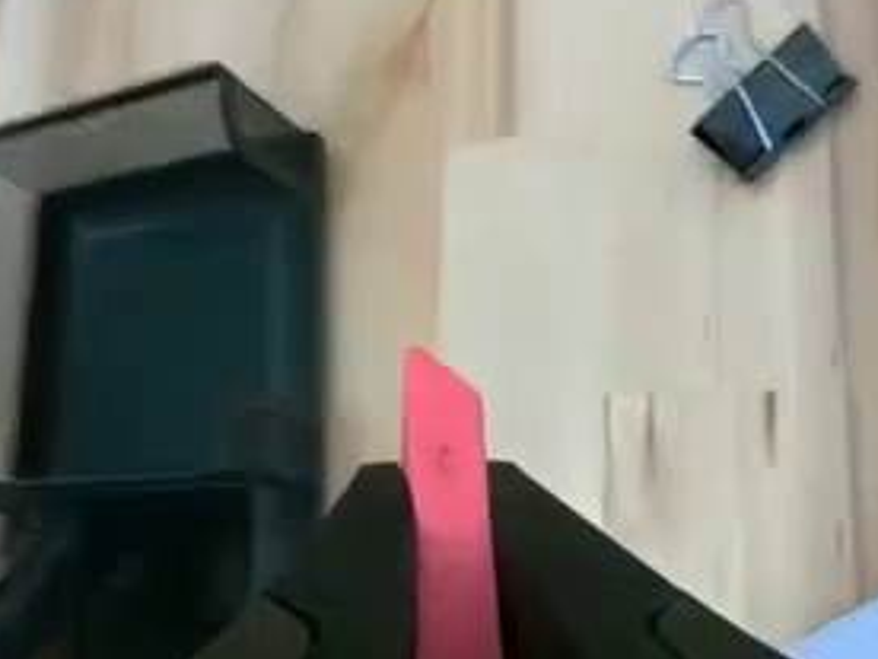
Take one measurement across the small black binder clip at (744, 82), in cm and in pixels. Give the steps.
Physical span ≈ 3.4 cm
Opposite edges: (693, 129), (806, 26)
Span in the image = √((806 - 693)² + (129 - 26)²) = 153 px
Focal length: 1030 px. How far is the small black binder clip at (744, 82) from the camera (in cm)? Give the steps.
Depth = focal length · physical span / span in the image = 1030 · 3.4 / 153 = 22.9 cm
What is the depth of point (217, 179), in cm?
30.9
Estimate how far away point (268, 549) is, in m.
0.24
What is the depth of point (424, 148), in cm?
28.8
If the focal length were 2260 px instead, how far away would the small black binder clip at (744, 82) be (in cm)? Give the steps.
Depth = focal length · physical span / span in the image = 2260 · 3.4 / 153 = 50.2 cm
